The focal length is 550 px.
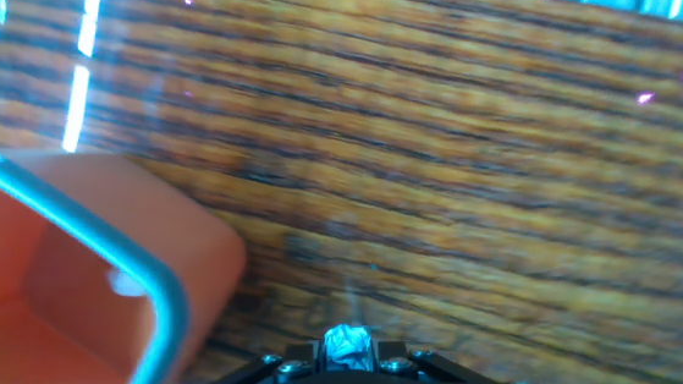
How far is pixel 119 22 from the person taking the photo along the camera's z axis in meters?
0.40

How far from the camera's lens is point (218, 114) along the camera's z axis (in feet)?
1.30

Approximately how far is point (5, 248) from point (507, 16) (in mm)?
376

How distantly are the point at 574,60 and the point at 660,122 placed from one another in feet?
0.23

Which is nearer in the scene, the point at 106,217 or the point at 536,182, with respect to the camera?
the point at 106,217

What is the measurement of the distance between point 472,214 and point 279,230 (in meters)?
0.14

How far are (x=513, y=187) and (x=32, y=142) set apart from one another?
1.145 ft

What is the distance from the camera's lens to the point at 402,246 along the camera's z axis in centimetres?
38.7

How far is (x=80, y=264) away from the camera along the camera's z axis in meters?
0.42

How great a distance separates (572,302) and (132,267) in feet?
0.93

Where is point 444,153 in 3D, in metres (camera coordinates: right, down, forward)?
(0.070, -0.026, 0.377)

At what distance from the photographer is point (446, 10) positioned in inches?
14.50

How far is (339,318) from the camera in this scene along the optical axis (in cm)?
39.8

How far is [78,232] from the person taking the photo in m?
0.26

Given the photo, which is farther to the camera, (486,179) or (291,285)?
(291,285)

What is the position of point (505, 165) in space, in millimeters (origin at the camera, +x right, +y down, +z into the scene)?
(111, -18, 373)

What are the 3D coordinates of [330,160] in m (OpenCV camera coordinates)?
(-0.008, -0.022, 0.388)

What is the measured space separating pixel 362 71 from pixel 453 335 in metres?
0.20

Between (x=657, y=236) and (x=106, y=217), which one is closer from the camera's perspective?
(x=106, y=217)

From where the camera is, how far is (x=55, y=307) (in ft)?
1.38

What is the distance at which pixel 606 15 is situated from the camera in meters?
0.36
